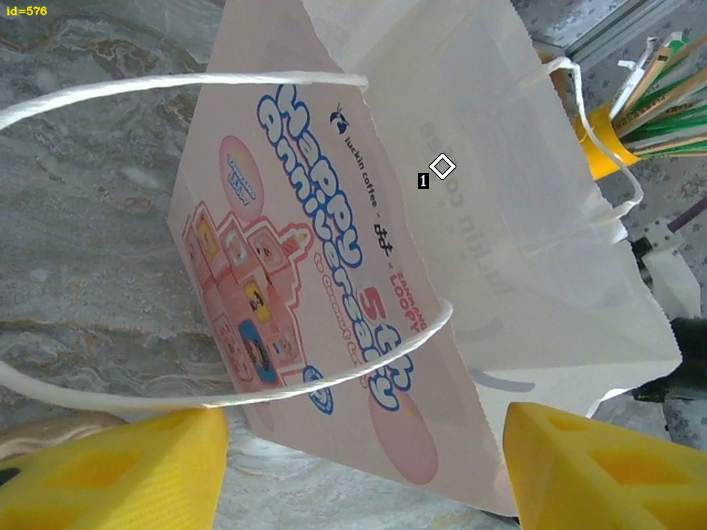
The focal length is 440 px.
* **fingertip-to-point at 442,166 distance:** 187 mm
